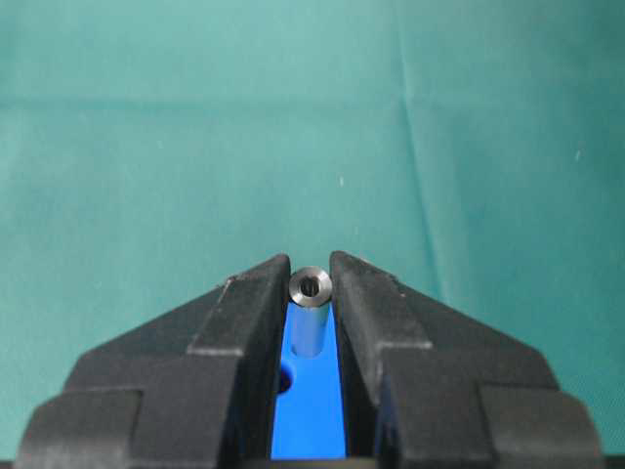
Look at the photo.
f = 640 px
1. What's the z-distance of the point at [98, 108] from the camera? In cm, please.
That's 32.9 centimeters.
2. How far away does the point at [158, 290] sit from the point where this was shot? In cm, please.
It's 28.9 centimeters away.
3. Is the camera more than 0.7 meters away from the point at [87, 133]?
No.
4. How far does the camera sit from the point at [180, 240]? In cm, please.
That's 30.1 centimeters.
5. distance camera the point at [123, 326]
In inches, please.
Approximately 11.1 inches.
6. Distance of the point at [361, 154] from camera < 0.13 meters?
No.
